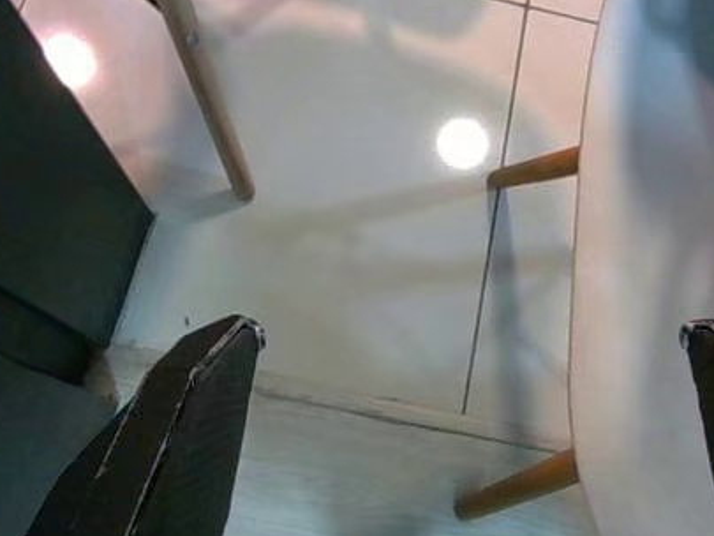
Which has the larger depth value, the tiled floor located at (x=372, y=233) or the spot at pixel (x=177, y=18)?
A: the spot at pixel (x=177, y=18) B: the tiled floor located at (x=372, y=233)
B

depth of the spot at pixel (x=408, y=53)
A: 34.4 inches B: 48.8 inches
A

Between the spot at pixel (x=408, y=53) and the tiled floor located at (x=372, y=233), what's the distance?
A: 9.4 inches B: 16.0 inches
A

